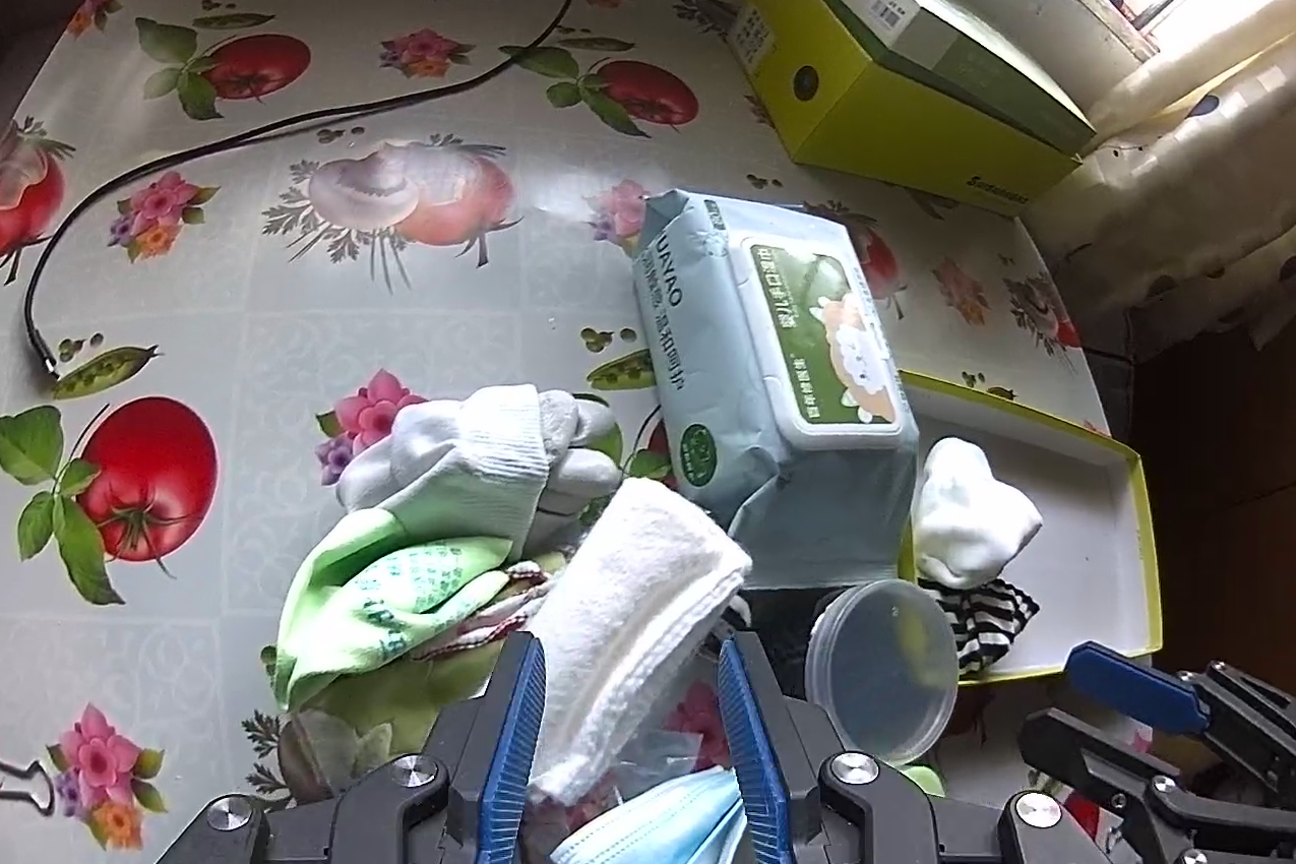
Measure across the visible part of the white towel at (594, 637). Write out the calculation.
True size ≈ 4.6 cm
Opposite edges: (544, 602), (668, 688)
Size in the image = √((668 - 544)² + (688 - 602)²) = 151 px
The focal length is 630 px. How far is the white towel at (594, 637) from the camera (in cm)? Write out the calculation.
Depth = focal length · true size / size in the image = 630 · 4.6 / 151 = 19.2 cm
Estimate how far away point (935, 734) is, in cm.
20.8
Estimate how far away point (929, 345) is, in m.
0.352
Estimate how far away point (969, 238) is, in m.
0.414
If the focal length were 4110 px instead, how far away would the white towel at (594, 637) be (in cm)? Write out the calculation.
Depth = focal length · true size / size in the image = 4110 · 4.6 / 151 = 125.2 cm
